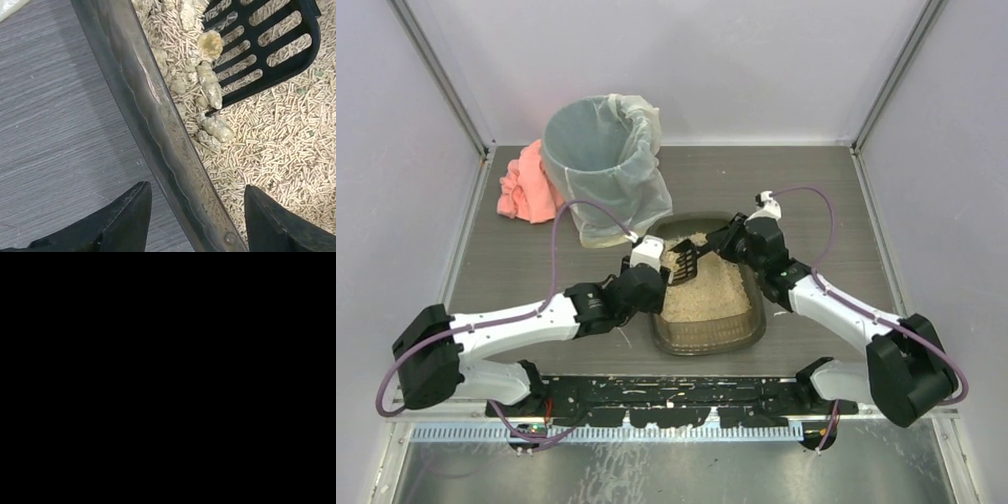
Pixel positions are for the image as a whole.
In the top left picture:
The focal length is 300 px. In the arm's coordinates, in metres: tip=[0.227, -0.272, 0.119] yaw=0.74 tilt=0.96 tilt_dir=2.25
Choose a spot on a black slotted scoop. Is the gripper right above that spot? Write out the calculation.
Black slotted scoop: pixel (261, 26)
Going straight down, the gripper lands at: (194, 188)
Error right in the image ≈ 0.045 m
Error up in the image ≈ 0.105 m
Image right, in the arm's axes = (cos(yaw), sin(yaw)) = (cos(0.74), sin(0.74)) = (0.738, 0.674)
Image up, in the arm's axes = (-sin(yaw), cos(yaw)) = (-0.674, 0.738)
Move = error right × image right + error up × image up = 0.045 × (0.738, 0.674) + 0.105 × (-0.674, 0.738) = (-0.038, 0.108) m
Goal = tip + move = (0.227, -0.272) + (-0.038, 0.108) = (0.189, -0.164) m
Length of the move = √((-0.038)² + 0.108²) = 0.114 m
Lined up (within 0.02 m)? 0.114 ≥ 0.02, so no
